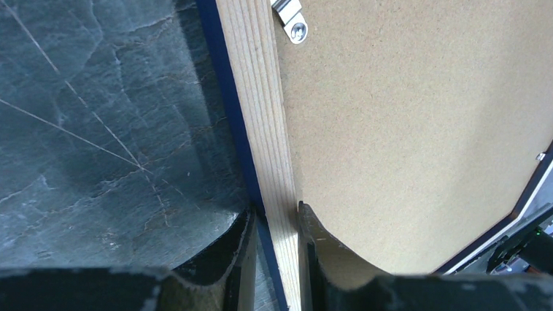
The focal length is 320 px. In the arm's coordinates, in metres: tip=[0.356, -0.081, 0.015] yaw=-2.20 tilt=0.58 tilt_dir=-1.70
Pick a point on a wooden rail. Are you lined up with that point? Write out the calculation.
Wooden rail: pixel (260, 103)
Where the gripper would land: (277, 209)
Offset right in the image ≈ -0.010 m
Offset up in the image ≈ 0.058 m
Image right, in the arm's axes = (cos(yaw), sin(yaw)) = (cos(-2.20), sin(-2.20)) = (-0.589, -0.808)
Image up, in the arm's axes = (-sin(yaw), cos(yaw)) = (0.808, -0.589)
Move = offset right × image right + offset up × image up = -0.010 × (-0.589, -0.808) + 0.058 × (0.808, -0.589) = (0.053, -0.026) m
Target = tip + move = (0.356, -0.081) + (0.053, -0.026) = (0.409, -0.107) m
Length of the move = √(0.053² + (-0.026)²) = 0.059 m
Lined up (within 0.02 m)? 0.059 ≥ 0.02, so no
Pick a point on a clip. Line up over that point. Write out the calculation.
Clip: pixel (292, 16)
Where the gripper would land: (277, 209)
Offset right in the image ≈ 0.002 m
Offset up in the image ≈ 0.083 m
Image right, in the arm's axes = (cos(yaw), sin(yaw)) = (cos(-2.20), sin(-2.20)) = (-0.589, -0.808)
Image up, in the arm's axes = (-sin(yaw), cos(yaw)) = (0.808, -0.589)
Move = offset right × image right + offset up × image up = 0.002 × (-0.589, -0.808) + 0.083 × (0.808, -0.589) = (0.066, -0.051) m
Target = tip + move = (0.356, -0.081) + (0.066, -0.051) = (0.422, -0.132) m
Length of the move = √(0.066² + (-0.051)²) = 0.083 m
Lined up before moving (within 0.02 m)? 0.083 ≥ 0.02, so no
